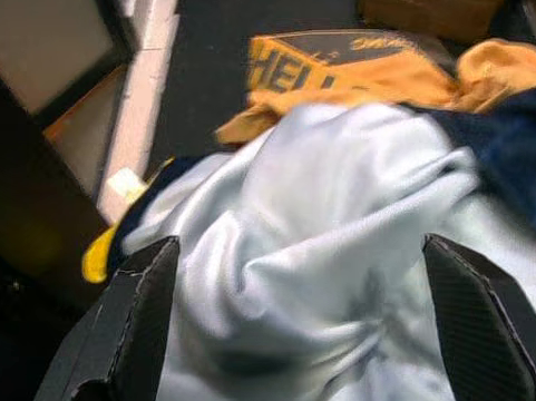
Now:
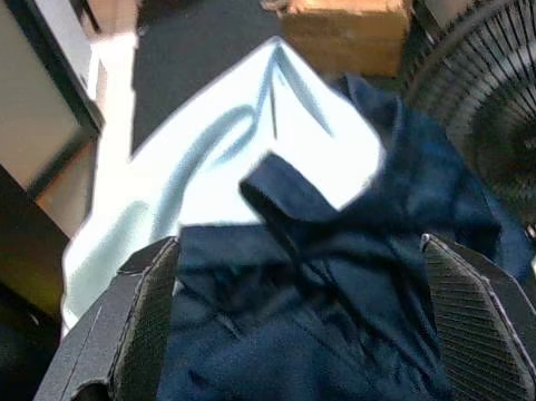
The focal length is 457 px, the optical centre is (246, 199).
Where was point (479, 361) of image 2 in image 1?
on the gripper
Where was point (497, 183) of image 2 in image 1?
out of view
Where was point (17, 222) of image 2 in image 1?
[6, 152]
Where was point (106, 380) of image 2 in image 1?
on the gripper
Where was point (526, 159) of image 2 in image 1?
out of view
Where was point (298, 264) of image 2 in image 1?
hidden
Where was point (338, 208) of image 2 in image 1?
out of view
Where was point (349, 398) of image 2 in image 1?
out of view
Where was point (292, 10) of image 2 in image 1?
out of view
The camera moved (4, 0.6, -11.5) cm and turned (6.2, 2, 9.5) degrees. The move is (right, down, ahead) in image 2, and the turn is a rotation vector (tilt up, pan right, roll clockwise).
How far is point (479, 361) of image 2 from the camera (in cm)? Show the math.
Same point in image 1: it moves with the camera, so can't triangulate
Estimated depth ≈ 8.3 cm
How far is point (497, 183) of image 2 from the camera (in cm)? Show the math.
Same point in image 1: out of view, so can't triangulate
Estimated depth ≈ 51.6 cm
